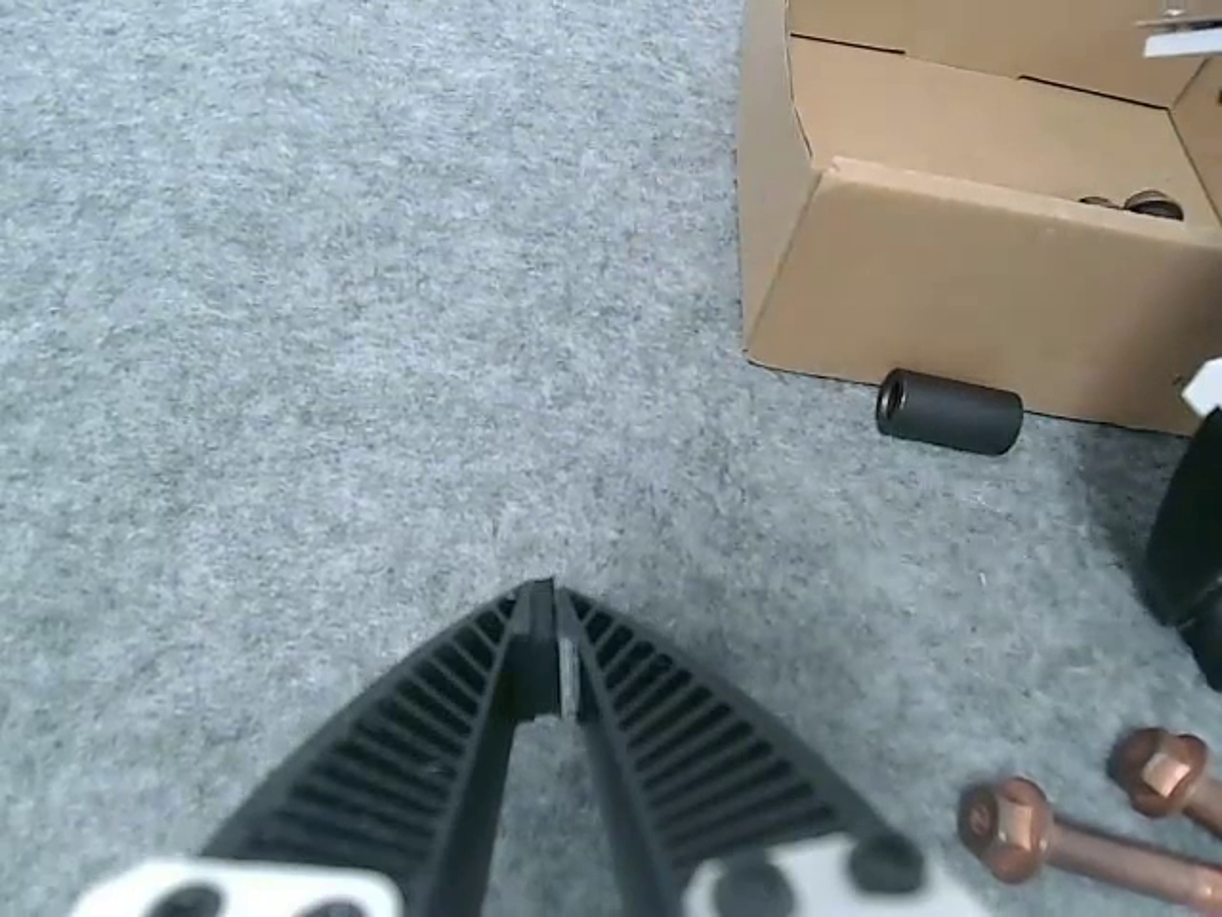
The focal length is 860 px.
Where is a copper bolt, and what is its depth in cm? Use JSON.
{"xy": [1159, 768], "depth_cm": 18.3}
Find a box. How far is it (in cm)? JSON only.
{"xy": [927, 138], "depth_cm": 32.6}
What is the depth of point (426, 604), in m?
0.192
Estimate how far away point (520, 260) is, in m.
0.258
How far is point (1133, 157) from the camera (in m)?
0.341
